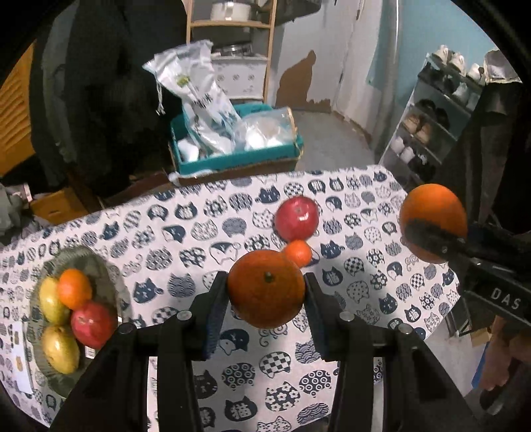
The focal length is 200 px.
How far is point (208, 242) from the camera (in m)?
0.303
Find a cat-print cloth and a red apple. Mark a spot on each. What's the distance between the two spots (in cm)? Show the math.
Cat-print cloth: pixel (165, 245), depth ≈ 27.2 cm
Red apple: pixel (297, 215), depth ≈ 30.0 cm
Difference in the image plane ≈ 20.0 cm
Depth difference = 30.0 − 27.2 = 2.8 cm
Straight-line distance = √(difference in the image plane² + depth difference²) = √(20.0² + 2.8²) = 20.2 cm
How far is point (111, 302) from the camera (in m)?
0.212
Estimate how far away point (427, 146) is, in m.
0.780
